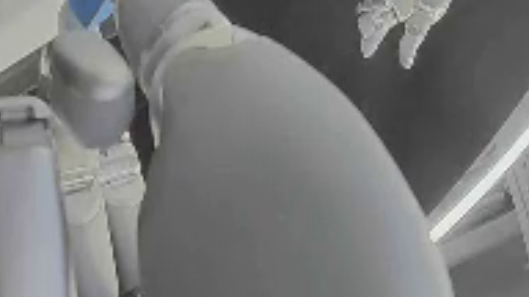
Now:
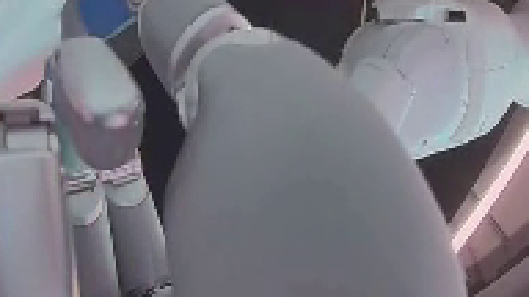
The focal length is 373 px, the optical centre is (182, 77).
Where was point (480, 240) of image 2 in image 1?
out of view
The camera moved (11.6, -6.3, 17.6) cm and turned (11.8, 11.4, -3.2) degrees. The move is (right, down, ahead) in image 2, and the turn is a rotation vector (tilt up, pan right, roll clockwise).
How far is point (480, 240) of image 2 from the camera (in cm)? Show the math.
Same point in image 1: out of view, so can't triangulate
Depth by eye ≈ 265.9 cm
